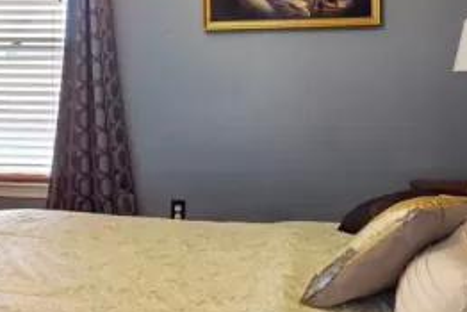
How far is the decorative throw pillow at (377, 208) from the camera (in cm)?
197.8
